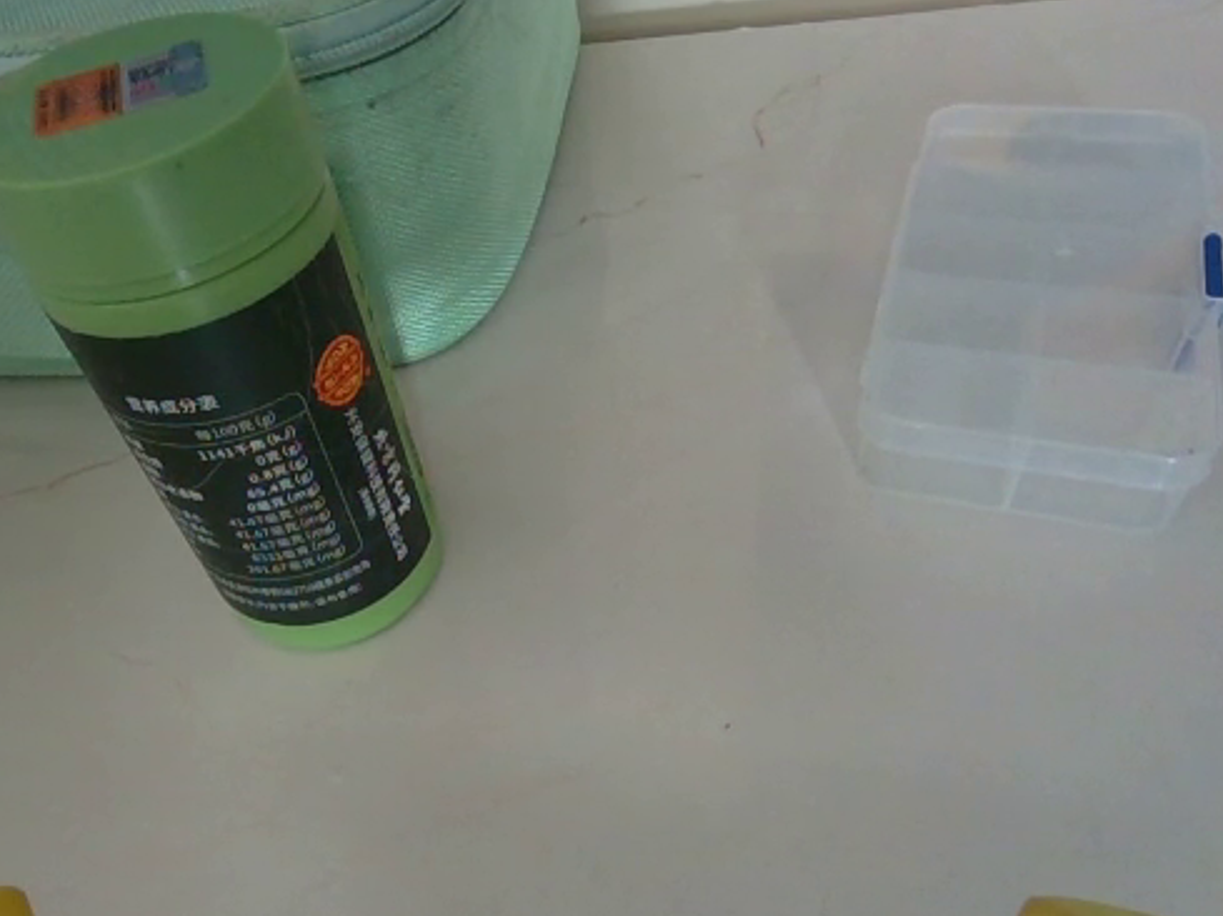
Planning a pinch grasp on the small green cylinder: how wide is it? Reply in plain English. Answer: The small green cylinder: about 4.5 cm.
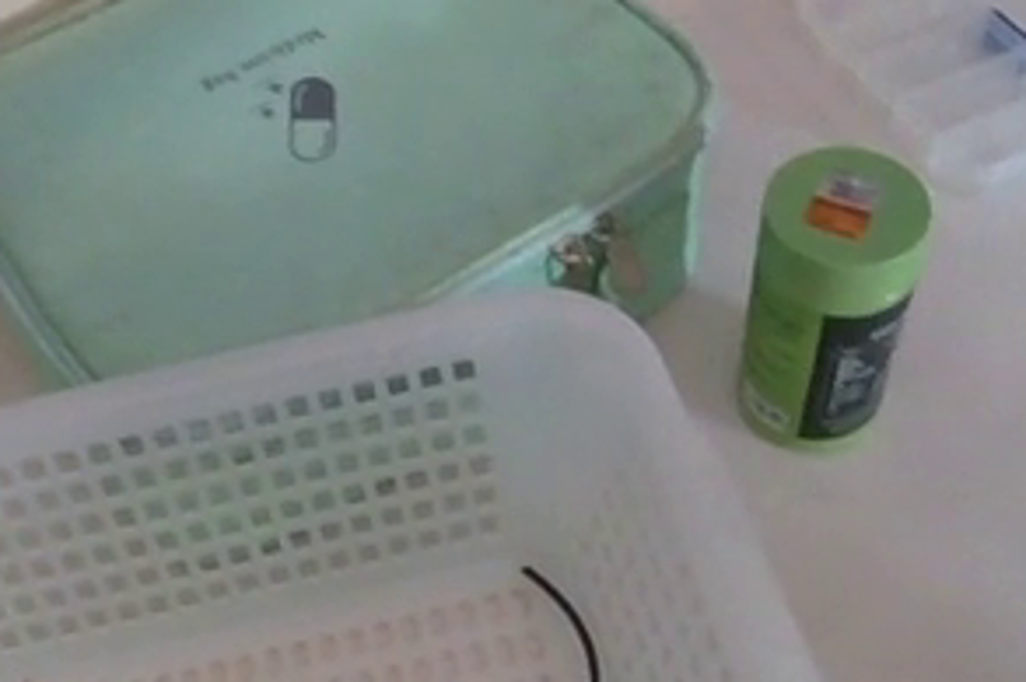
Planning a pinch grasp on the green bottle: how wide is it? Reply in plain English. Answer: The green bottle: about 4.4 cm.
